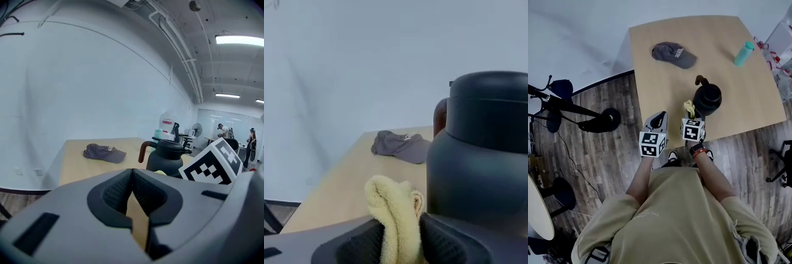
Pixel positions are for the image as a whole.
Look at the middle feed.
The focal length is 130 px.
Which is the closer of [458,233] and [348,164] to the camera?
[458,233]

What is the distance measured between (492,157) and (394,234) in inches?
3.51

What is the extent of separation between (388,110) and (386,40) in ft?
1.567

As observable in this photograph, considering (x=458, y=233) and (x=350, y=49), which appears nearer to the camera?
(x=458, y=233)

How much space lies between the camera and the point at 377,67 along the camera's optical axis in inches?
32.79

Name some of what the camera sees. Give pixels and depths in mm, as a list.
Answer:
- bunched yellow cloth (395, 231): 77 mm

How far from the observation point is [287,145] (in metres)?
1.011

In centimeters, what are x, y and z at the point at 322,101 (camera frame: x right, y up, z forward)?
(-55.1, 24.1, 89.8)

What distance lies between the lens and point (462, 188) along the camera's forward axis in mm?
80

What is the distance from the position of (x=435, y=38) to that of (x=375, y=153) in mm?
837

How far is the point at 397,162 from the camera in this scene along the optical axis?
43.4 cm

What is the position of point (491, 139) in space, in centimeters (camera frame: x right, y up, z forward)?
(6.3, -0.4, 7.3)

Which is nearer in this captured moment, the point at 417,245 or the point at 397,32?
the point at 417,245

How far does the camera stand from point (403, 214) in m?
0.079

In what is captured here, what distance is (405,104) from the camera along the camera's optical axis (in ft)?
2.925

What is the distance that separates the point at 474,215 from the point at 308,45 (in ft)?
4.037

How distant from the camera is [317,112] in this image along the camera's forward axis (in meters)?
0.921

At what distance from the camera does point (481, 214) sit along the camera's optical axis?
0.081 metres
